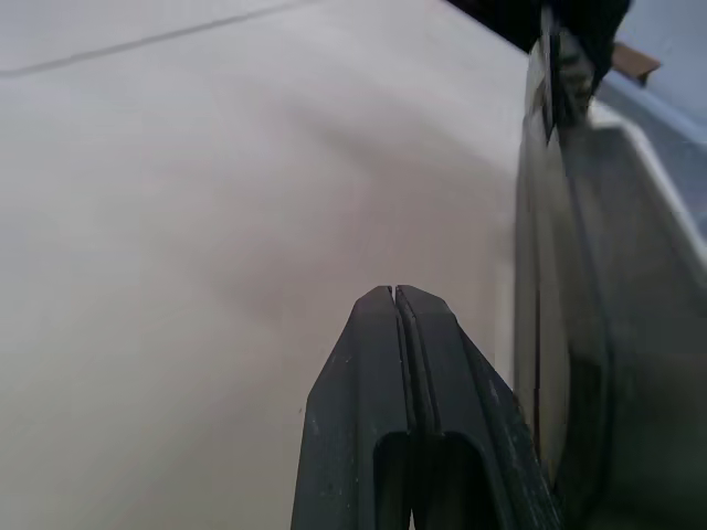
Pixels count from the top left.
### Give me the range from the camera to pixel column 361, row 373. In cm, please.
6.4cm

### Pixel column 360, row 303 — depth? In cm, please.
8.1cm

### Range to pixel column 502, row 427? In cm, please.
6.0cm

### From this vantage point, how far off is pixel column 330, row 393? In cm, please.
6.3cm

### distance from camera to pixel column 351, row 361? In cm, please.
6.7cm

